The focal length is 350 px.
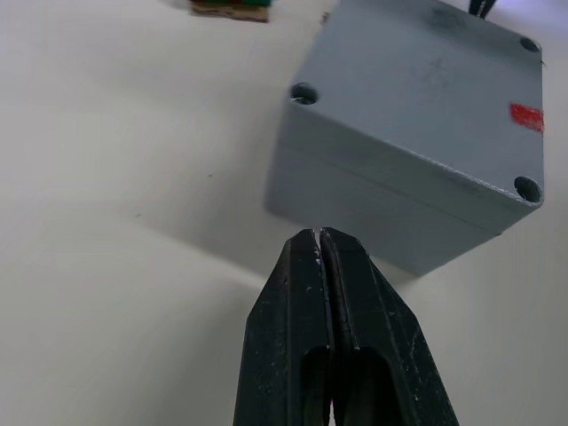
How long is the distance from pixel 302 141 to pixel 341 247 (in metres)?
0.034

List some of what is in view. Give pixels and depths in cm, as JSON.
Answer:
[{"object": "lid", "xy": [426, 79], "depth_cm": 10.5}]

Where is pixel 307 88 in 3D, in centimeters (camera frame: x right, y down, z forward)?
(0.6, -3.3, 9.3)

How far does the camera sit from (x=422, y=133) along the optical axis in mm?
92

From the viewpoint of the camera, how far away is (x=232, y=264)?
12.2 centimetres

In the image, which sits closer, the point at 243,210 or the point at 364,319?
the point at 364,319

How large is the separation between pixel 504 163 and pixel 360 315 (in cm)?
6.4

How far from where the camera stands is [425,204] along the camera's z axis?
0.101 metres

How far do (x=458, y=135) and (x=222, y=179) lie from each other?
8.5cm

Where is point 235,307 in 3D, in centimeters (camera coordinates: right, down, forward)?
(-1.5, 3.1, 11.4)

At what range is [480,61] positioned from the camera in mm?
117

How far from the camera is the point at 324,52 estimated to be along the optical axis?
0.102 metres

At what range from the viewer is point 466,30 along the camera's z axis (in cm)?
12.5

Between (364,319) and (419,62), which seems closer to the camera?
(364,319)

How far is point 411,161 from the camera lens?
9.0 cm

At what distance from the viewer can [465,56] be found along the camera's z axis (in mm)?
117

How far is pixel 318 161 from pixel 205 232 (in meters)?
0.050

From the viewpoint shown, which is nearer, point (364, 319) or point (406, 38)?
point (364, 319)
